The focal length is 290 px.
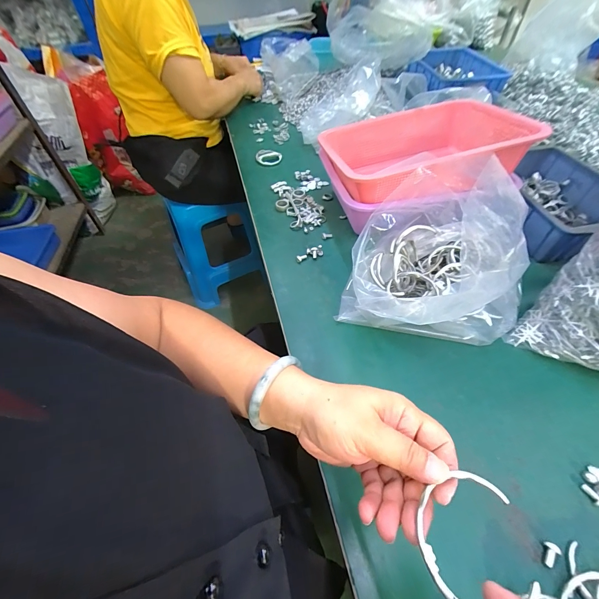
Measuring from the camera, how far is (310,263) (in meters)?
0.475

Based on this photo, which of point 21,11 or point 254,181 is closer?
point 254,181

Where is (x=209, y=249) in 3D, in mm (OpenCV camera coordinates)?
(-476, -267, 1542)

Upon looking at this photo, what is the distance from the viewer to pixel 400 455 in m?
0.186

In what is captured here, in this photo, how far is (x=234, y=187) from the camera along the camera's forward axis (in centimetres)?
90.3

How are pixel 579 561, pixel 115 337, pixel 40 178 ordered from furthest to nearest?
pixel 40 178
pixel 579 561
pixel 115 337

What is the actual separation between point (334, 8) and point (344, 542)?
4.363 ft

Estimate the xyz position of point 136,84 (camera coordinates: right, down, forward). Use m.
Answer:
(-0.417, -0.551, 0.748)

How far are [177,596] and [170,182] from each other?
93.6cm

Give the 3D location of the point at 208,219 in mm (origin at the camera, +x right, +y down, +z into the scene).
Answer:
(-327, -287, 1044)

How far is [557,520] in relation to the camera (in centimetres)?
26.4

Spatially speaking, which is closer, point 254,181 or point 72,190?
point 254,181

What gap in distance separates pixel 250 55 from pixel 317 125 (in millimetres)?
766

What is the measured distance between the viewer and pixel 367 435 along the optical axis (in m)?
0.190

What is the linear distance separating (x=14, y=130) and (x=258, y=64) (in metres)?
0.900

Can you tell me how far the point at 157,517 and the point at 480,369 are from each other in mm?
363

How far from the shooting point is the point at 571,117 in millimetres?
672

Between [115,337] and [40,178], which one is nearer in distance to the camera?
[115,337]

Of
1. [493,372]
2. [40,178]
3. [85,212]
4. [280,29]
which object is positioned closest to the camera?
[493,372]

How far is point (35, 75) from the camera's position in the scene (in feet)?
3.686

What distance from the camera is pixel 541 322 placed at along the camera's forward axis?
37.0cm

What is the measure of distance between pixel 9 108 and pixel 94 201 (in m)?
0.470

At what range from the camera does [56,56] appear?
1704 mm
